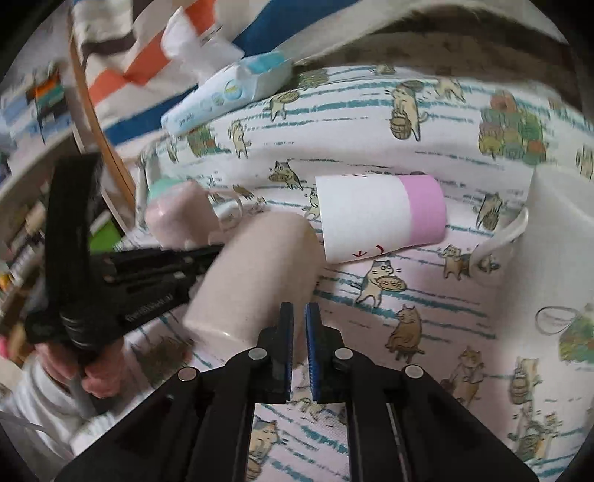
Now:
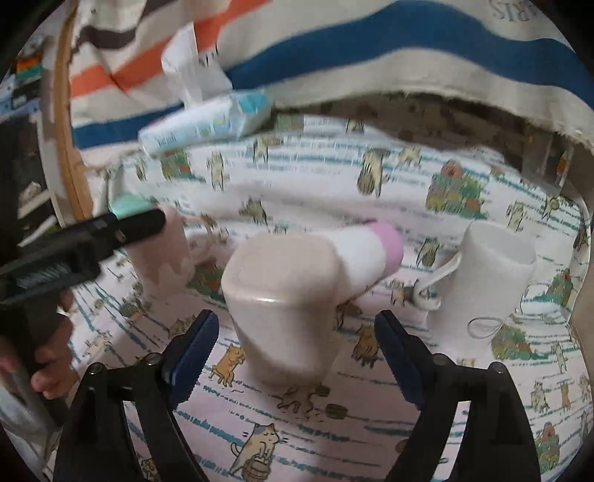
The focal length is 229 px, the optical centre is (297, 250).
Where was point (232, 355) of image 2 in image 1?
hidden
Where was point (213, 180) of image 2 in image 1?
[237, 149]
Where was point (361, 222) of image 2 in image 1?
[404, 175]
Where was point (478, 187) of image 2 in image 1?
[539, 124]
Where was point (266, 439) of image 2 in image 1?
[264, 436]
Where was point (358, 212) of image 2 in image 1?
[399, 163]
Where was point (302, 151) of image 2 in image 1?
[321, 99]
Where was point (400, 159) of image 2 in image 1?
[437, 92]
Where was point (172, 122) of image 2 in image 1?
[187, 101]
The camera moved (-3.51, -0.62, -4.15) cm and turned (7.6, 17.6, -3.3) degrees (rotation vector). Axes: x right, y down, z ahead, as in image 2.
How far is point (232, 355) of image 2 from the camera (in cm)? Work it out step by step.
In image 1: hidden, so can't triangulate
Estimated depth ≈ 18.6 cm
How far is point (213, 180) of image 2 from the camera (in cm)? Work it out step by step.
In image 1: (237, 149)
Lens distortion: too large to triangulate
Estimated depth ≈ 29.1 cm
